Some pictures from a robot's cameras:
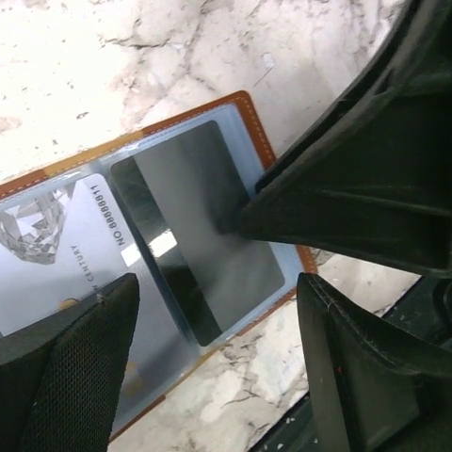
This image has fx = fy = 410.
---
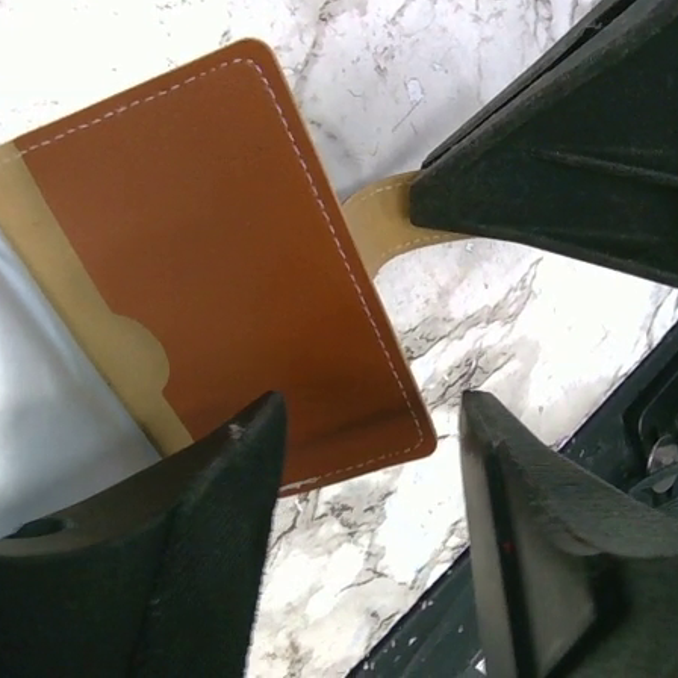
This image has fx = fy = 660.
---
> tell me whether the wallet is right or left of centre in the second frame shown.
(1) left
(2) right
(1)
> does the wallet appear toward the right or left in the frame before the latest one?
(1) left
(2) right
(1)
